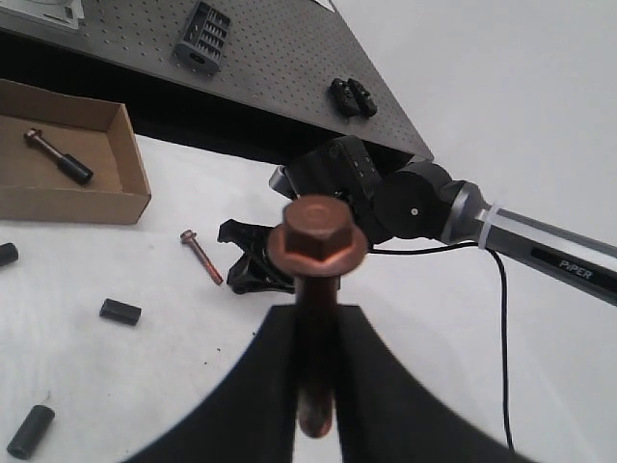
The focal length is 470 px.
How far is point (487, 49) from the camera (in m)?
0.966
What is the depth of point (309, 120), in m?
0.819
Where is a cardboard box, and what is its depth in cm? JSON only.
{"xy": [89, 129], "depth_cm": 57.8}
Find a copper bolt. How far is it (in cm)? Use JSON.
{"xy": [187, 238], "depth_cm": 54.8}
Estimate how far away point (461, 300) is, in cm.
82.6
